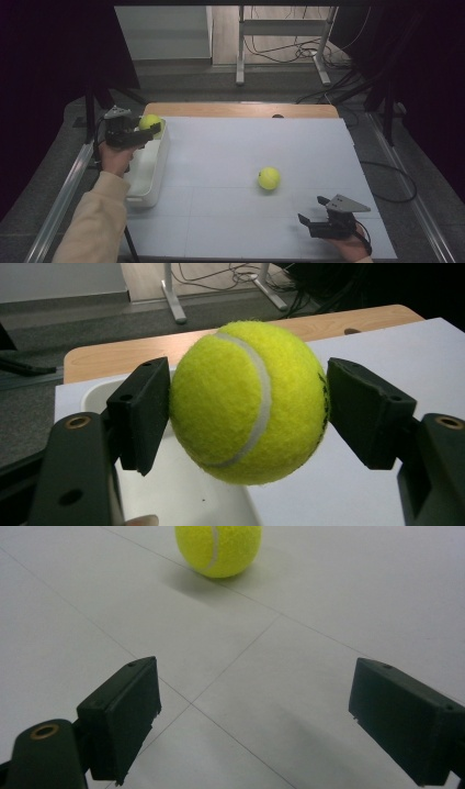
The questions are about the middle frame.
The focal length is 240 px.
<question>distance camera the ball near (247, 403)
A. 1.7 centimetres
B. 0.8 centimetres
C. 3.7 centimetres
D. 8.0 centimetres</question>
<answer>D</answer>
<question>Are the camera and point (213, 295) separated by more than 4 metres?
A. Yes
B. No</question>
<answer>B</answer>
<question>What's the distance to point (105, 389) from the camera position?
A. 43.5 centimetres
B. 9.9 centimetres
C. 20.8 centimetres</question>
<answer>C</answer>
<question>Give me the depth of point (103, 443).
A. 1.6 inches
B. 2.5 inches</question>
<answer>B</answer>
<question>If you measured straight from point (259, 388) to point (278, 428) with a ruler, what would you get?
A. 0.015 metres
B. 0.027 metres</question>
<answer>A</answer>
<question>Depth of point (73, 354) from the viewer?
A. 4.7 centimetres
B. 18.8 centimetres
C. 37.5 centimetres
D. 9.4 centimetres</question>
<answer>C</answer>
